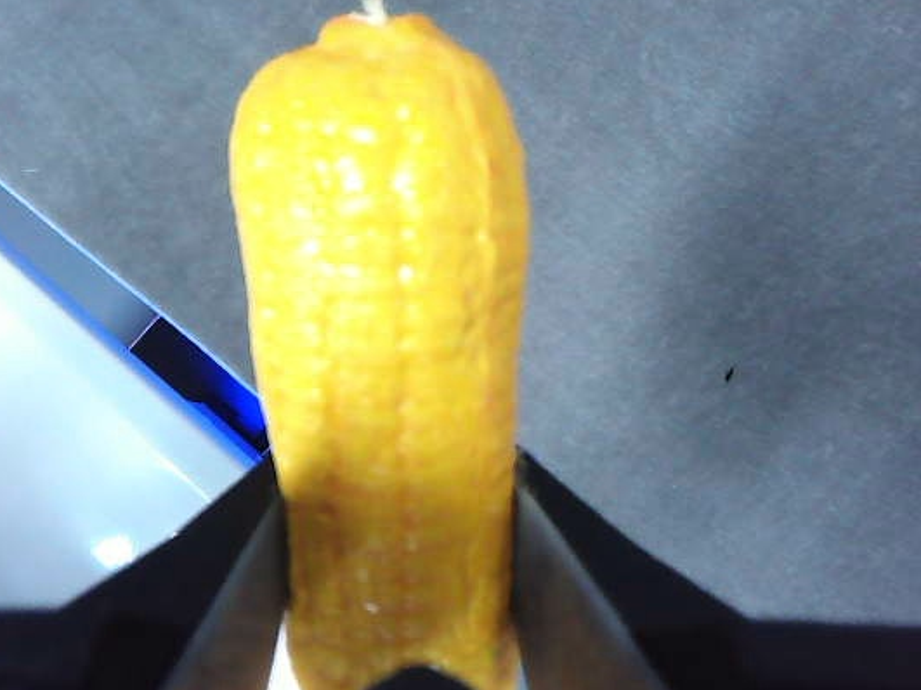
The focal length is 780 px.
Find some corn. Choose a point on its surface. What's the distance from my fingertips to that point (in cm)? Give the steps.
Where the fingertips would meet: at (408, 467), depth: about 13.4 cm
Corn: at (378, 184), depth: about 9.2 cm
Forward = object depth - fingertip depth = 9.2 - 13.4 = -4.2 cm
Right of the fingertips: about -0.3 cm
Down from the fingertips: about -4.2 cm
Straight-line distance = sqrt(forward^2 + right^2 + down^2) = sqrt((-4.2)^2 + (-0.3)^2 + (-4.2)^2) = 5.9 cm
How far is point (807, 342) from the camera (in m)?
0.32
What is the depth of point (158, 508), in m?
0.34
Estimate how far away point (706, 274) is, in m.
0.33
